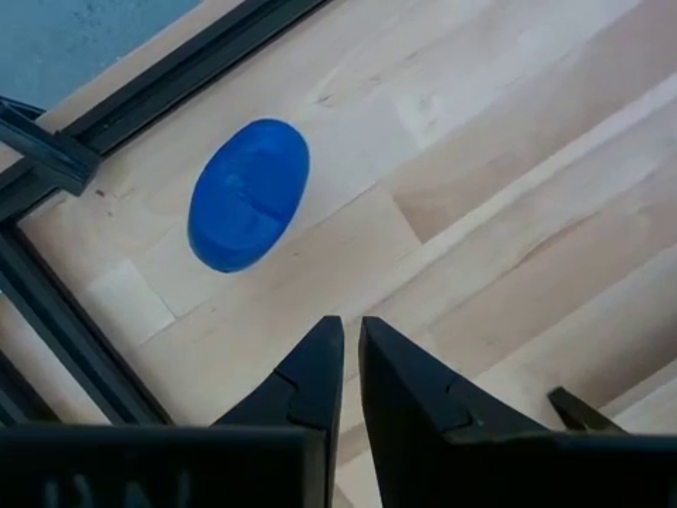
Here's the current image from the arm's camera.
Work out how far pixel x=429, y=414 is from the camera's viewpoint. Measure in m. 0.062
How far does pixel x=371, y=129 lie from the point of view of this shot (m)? 0.269
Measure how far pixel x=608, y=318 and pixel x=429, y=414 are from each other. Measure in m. 0.295
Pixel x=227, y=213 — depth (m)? 0.176
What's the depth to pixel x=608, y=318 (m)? 0.307
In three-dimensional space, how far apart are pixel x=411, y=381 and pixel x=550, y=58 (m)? 0.272
